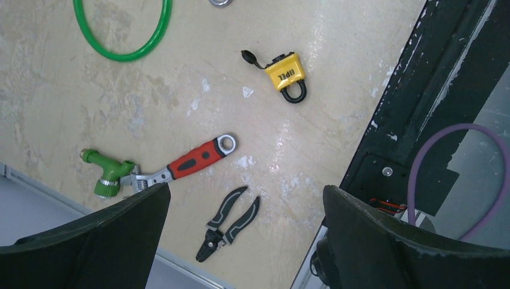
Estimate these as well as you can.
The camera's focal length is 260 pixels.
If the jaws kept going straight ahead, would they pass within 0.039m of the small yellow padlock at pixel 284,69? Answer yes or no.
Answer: no
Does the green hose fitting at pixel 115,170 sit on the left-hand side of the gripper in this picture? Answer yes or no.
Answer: yes
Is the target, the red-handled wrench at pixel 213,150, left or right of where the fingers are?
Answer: left
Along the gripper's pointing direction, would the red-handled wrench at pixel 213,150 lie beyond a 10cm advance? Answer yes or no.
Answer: yes
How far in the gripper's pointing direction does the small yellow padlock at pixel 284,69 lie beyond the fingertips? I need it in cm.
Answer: roughly 22.5cm
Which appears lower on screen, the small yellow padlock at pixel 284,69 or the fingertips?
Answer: the fingertips
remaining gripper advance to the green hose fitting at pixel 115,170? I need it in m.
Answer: roughly 0.196m
